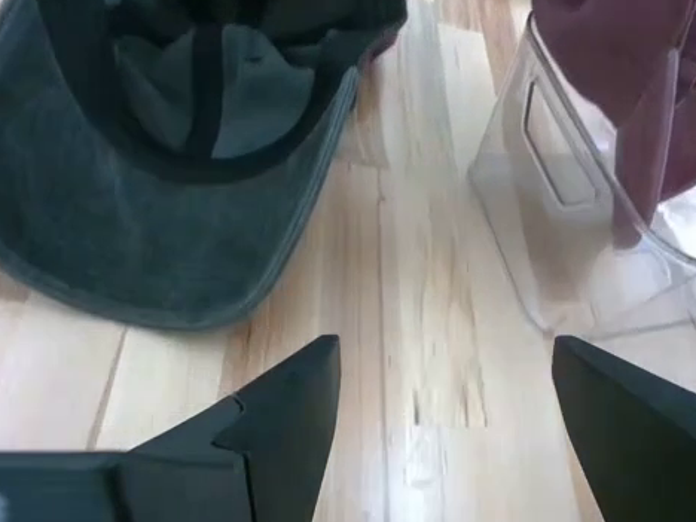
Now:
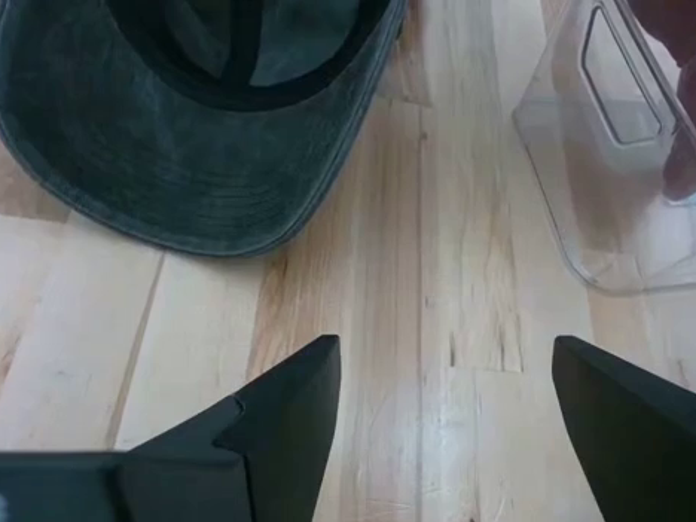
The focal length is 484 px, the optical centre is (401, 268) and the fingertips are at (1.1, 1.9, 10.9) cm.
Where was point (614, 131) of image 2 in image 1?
[557, 192]
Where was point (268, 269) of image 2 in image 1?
[231, 339]
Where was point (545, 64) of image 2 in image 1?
[494, 125]
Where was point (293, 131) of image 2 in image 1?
[253, 203]
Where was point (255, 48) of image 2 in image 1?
[216, 123]
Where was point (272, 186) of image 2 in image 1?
[235, 257]
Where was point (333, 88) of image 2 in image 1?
[292, 159]
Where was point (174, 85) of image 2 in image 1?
[136, 162]
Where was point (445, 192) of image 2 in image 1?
[404, 253]
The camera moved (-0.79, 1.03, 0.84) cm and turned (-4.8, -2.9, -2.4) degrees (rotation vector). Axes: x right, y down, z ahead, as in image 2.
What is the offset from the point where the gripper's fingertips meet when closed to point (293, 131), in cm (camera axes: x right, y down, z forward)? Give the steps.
Same point in image 1: (253, 203)
Lens distortion: small
Corrected for the turn = (253, 203) rotated by (4.8, 2.9, 2.4) degrees = (281, 157)
Parallax in y = 157 - 131 = 26 px
Pixels from centre = 157 - 268 = -111 px
Depth = (focal length * move down - pixels from centre * move ahead) / parallax = (484 * 1.03 - (-111) * 0.84) / 26 = (498.52 - (-93.24)) / 26 = 591.76 / 26 = 22.8 cm
Right of the camera = (x - centre x) * depth / focal length = (293 - 401) * 22.8 / 484 = -5.1 cm
Down from the camera = (y - centre y) * depth / focal length = (131 - 268) * 22.8 / 484 = -6.5 cm
From the fingertips = (right, down, depth) - fingertips = (-5.1, -6.5, 22.8) - (1.1, 1.9, 10.9) = (-6.2, -8.4, 11.9) cm
Between the fingers? no
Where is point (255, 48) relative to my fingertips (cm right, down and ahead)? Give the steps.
Same point in image 1: (216, 123)
Lens distortion: small
Corrected for the turn = (216, 123) rotated by (4.8, 2.9, 2.4) degrees = (246, 73)
Parallax in y = 73 - 48 = 25 px
Pixels from centre = 73 - 268 = -195 px
Depth = (focal length * move down - pixels from centre * move ahead) / parallax = (484 * 1.03 - (-195) * 0.84) / 25 = (498.52 - (-163.8)) / 25 = 662.32 / 25 = 26.5 cm
Right of the camera ≈ -8.1 cm
Down from the camera ≈ -12.2 cm
From the fingertips = (right, down, depth) - fingertips = (-8.1, -12.2, 26.5) - (1.1, 1.9, 10.9) = (-9.2, -14.1, 15.6) cm
Between the fingers? no
